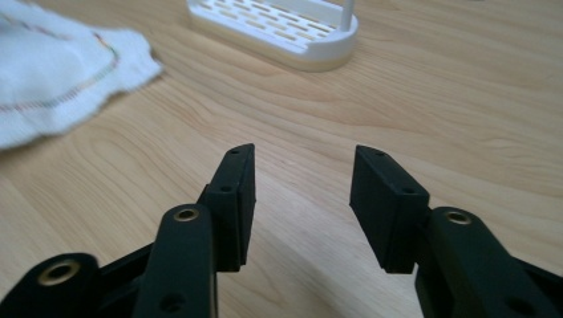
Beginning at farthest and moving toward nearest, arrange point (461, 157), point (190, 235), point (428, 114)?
point (428, 114) → point (461, 157) → point (190, 235)

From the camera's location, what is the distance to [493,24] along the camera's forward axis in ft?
0.898

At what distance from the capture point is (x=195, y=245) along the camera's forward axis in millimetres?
60

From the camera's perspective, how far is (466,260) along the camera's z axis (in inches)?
2.08

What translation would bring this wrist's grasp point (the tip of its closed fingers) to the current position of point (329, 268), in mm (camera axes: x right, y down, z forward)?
(14, 44, 20)

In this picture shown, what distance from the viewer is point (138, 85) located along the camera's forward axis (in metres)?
0.212

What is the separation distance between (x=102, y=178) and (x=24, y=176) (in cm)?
4.6

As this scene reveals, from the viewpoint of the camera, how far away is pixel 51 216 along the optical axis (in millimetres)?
150

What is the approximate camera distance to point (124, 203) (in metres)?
0.154

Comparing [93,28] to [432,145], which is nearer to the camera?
[432,145]

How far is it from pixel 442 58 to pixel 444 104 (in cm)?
5.9

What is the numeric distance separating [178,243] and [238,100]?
157 mm

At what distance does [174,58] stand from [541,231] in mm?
266

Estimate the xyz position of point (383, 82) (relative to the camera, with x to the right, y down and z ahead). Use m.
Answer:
(0.077, -0.057, 0.217)

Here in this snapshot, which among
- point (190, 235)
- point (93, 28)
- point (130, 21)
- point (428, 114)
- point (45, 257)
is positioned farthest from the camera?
point (130, 21)

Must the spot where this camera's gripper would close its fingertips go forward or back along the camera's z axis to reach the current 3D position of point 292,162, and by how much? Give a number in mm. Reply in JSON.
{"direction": "forward", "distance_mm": 58}

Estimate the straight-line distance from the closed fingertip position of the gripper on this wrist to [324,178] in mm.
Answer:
54

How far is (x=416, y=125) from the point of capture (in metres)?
0.189

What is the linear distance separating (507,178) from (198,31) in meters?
0.264

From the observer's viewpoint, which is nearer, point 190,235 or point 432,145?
point 190,235

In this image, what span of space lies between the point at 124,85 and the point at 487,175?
0.246m

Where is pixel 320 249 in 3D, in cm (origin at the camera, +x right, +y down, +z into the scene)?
(1.9, 4.4, 13.8)

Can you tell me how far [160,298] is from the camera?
1.92 inches

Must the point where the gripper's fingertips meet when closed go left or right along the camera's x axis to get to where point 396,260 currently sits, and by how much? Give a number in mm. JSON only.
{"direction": "right", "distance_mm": 21}

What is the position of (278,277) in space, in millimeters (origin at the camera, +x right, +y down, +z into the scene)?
(-1, 54, 130)

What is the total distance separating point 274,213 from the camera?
0.492ft
